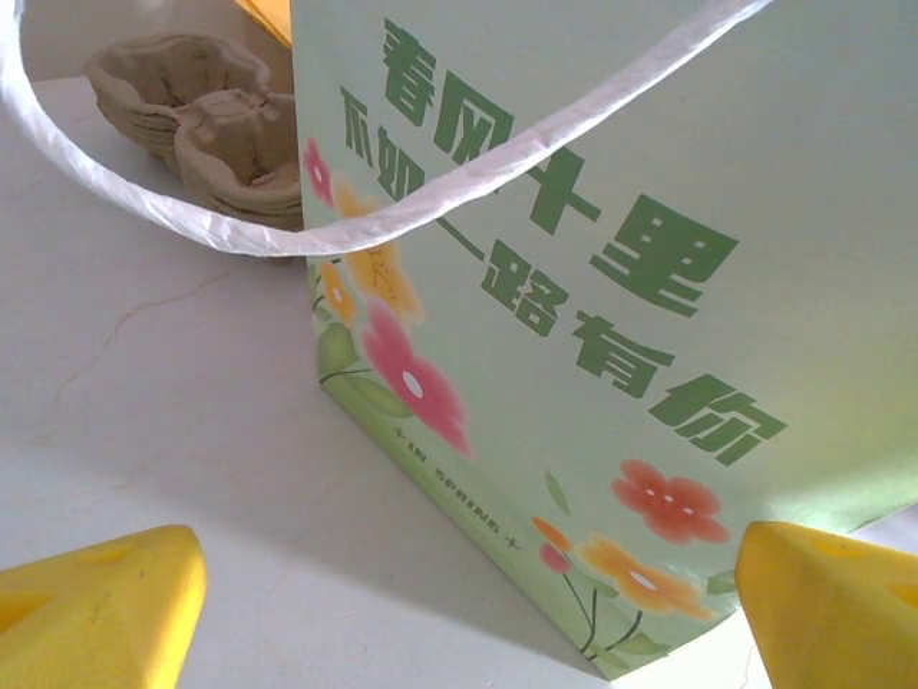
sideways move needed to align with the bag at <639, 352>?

The arm's lateral step to align the jaws with the bag at <639, 352> is 40 millimetres to the right.

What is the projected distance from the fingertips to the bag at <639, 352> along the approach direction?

Only counting the approach direction, the bag at <639, 352> is forward of the fingertip plane by 50 millimetres.

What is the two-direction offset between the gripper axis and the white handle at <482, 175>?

The in-plane displacement from the gripper axis to the white handle at <482, 175> amounts to 2 millimetres to the right and 54 millimetres up.

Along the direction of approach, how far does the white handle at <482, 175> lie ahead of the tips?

The approach depth from the fingertips to the white handle at <482, 175> is about 41 millimetres.

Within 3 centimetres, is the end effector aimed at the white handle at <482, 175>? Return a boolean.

false

